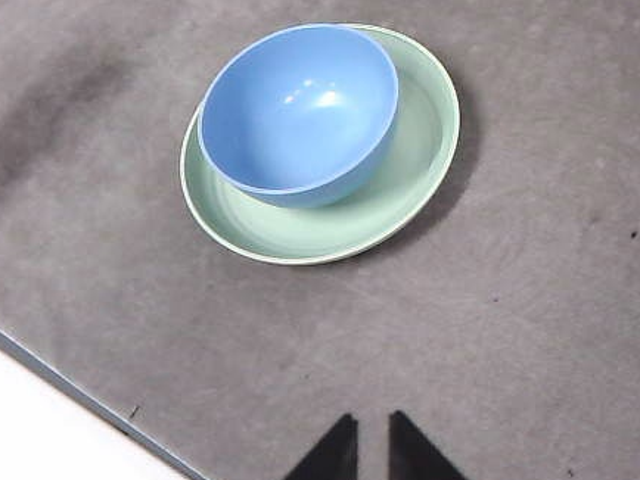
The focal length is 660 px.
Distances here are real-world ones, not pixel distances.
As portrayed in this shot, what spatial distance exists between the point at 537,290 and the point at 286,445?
0.17 m

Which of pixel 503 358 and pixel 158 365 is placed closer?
pixel 503 358

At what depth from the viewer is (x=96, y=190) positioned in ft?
1.73

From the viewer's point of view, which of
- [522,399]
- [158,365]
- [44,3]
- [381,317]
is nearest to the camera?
[522,399]

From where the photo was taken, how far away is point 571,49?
464 mm

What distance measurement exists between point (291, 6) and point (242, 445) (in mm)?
358

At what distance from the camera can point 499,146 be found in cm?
44.3

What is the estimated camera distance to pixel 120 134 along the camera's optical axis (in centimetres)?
55.0

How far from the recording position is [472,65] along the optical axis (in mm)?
482

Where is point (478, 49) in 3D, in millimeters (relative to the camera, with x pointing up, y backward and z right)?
(140, -488, 116)

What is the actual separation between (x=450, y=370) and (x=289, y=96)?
227 mm

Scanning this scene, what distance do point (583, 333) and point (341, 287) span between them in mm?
151

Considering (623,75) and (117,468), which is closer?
(117,468)

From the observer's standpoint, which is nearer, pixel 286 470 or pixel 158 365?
pixel 286 470

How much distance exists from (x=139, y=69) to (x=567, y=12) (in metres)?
0.34

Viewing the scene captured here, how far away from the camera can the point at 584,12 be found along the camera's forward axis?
1.562 feet

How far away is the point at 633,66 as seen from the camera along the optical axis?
0.44 m

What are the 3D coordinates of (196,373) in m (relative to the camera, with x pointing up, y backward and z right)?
(-0.086, -0.429, -0.079)

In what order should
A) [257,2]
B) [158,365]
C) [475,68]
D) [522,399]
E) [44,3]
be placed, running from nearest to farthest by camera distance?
1. [522,399]
2. [158,365]
3. [475,68]
4. [257,2]
5. [44,3]

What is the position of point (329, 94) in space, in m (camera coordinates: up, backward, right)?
(0.103, -0.480, 0.007)

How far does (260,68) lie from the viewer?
0.47 metres

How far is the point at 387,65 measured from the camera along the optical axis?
1.402 ft

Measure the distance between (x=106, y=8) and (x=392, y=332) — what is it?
16.52 inches
